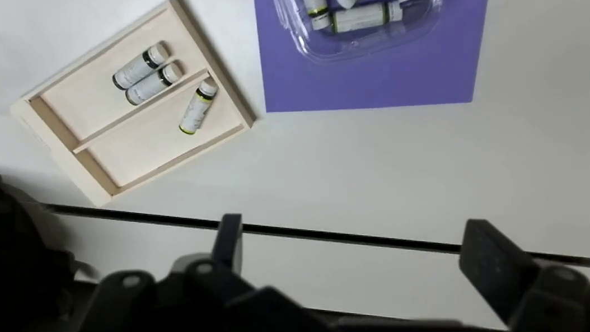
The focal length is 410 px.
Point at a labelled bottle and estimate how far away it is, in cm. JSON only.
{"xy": [169, 74], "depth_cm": 51.9}
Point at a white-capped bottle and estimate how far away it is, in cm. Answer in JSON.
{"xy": [201, 101], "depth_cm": 52.8}
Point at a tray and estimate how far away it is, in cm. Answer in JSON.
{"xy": [117, 143], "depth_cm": 59.3}
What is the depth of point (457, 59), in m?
0.487
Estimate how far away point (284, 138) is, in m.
0.567
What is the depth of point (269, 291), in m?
0.097
